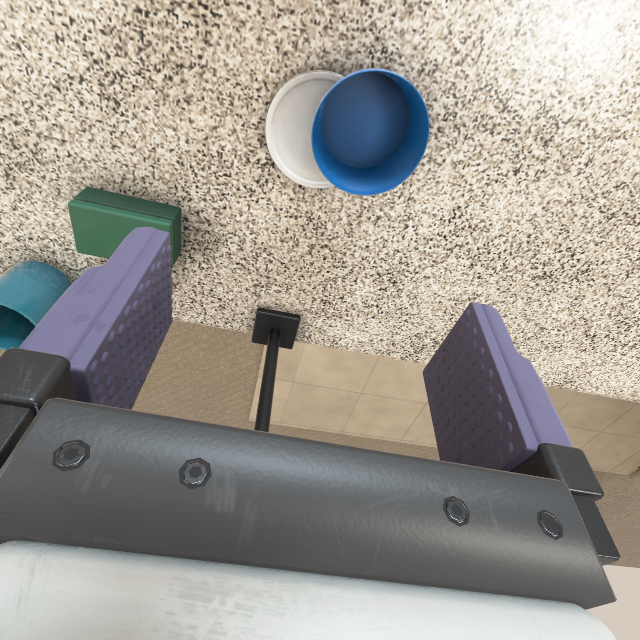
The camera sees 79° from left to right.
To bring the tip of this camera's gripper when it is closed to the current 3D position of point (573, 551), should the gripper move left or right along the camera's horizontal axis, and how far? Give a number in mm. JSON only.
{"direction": "right", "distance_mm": 44}

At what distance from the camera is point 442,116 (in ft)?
1.202

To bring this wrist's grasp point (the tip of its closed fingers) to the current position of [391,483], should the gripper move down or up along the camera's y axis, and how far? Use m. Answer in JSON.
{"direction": "down", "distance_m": 0.031}

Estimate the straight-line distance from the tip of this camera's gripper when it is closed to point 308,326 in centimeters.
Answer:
41.0

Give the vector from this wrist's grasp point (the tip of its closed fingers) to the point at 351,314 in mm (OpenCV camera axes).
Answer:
(45, -5, 395)

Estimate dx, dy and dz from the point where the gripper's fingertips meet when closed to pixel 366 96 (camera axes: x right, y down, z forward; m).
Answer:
(0.043, -0.198, 0.214)

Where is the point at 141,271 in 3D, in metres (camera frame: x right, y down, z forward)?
(-0.045, -0.012, 0.097)

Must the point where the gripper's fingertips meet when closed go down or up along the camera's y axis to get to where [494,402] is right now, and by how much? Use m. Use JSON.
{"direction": "down", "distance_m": 0.025}

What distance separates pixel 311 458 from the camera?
65 millimetres

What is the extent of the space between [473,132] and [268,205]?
0.721 feet

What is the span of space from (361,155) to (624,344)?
0.484 metres

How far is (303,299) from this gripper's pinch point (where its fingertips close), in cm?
38.0

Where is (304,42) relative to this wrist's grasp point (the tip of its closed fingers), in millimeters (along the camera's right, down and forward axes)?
(-12, -235, 198)

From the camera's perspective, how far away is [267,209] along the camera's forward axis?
0.428 meters

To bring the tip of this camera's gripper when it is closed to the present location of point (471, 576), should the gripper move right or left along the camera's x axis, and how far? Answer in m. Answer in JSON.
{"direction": "right", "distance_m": 0.025}

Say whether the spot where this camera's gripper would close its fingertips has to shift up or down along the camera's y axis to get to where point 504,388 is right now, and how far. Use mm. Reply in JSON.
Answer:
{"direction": "down", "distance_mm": 21}

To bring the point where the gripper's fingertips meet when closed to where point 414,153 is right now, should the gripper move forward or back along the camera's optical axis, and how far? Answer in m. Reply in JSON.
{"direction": "forward", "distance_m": 0.213}

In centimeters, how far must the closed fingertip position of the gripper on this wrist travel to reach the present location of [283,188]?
31.6

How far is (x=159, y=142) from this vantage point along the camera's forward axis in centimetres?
38.3

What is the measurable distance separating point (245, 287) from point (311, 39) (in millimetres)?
275
